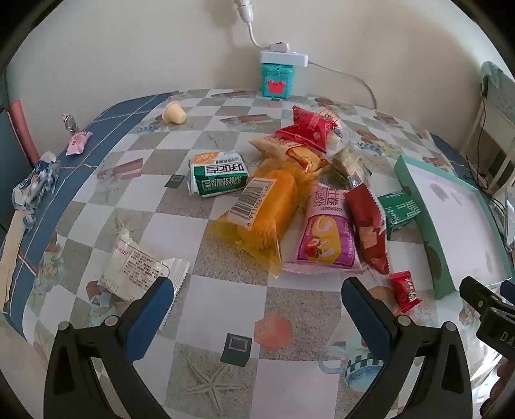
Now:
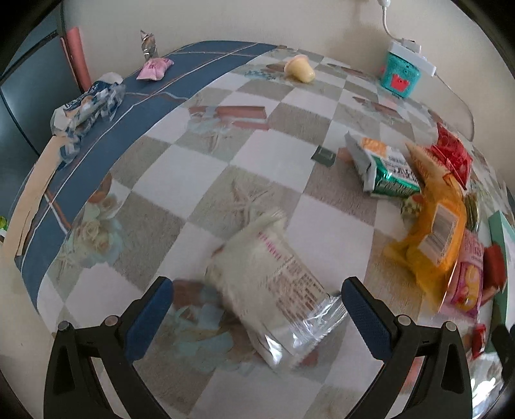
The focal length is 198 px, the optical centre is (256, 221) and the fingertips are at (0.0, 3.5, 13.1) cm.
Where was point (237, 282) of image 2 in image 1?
[109, 274]
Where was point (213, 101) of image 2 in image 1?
[112, 164]
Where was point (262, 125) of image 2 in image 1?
[138, 173]
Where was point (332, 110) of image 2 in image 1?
[194, 140]
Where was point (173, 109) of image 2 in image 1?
[88, 176]
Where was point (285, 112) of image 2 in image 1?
[156, 156]
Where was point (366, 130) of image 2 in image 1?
[220, 145]
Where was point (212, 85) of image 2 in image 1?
[114, 150]
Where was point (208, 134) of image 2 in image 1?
[106, 190]
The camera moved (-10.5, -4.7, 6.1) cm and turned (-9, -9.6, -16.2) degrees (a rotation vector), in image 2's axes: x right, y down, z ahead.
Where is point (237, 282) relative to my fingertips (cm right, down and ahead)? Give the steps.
Same point in image 1: (109, 274)
Lens distortion: too large to triangulate
Depth by eye ≈ 10.2 cm
Right of the camera ≈ -1.0 cm
Down from the camera ≈ 3.3 cm
Offset = (right, down, depth) − fingertips = (-1.0, 3.3, 10.2) − (0.0, 3.5, 13.1) = (-1.0, -0.2, -2.9) cm
If I closed now, would that point be between the fingertips? maybe
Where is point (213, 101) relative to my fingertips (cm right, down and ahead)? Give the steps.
Same point in image 1: (112, 164)
Lens distortion: too large to triangulate
Depth by eye ≈ 21.1 cm
Right of the camera ≈ -5.5 cm
Down from the camera ≈ -15.0 cm
Offset = (right, down, depth) − fingertips = (-5.5, -15.0, 21.1) − (0.0, 3.5, 13.1) = (-5.5, -18.5, 8.0) cm
If I closed now, would that point be between the fingertips? no
